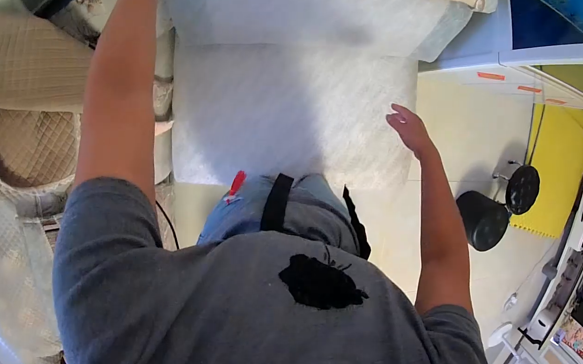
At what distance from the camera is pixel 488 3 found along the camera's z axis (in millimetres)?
461

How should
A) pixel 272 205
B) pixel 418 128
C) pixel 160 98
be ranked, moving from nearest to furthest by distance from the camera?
1. pixel 272 205
2. pixel 418 128
3. pixel 160 98

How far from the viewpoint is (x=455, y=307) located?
292 millimetres

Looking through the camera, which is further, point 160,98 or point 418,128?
point 160,98

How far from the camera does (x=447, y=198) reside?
453mm

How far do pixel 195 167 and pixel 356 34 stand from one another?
2.290 ft

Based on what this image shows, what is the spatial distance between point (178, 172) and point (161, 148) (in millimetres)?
115

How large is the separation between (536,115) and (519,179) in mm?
488

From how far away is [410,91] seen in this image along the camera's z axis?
3.124 ft

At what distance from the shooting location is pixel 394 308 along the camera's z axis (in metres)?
0.273

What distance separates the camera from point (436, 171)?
0.485 metres

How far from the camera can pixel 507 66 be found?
2.167 ft

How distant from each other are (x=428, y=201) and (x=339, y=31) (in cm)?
53.9

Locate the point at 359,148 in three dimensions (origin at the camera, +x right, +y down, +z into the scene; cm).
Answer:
(24.0, -11.7, 97.3)

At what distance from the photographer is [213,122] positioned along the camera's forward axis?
2.982 ft

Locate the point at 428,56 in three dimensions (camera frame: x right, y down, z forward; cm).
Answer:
(47.6, -42.4, 82.9)

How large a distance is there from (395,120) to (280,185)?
0.285m

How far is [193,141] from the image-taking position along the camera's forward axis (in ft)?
3.086

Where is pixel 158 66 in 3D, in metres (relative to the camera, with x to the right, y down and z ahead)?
(-0.463, -0.392, 0.849)

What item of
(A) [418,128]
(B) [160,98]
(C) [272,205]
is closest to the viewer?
(C) [272,205]

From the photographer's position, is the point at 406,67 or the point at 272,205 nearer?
the point at 272,205

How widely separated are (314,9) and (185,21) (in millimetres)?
381
